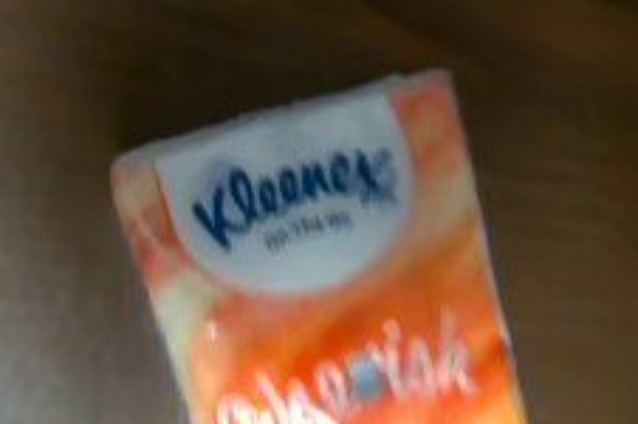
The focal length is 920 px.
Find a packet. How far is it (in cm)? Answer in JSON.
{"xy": [297, 210], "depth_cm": 13.2}
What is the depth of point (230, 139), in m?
0.13
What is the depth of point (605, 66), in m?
0.17
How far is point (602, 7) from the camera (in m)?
0.17
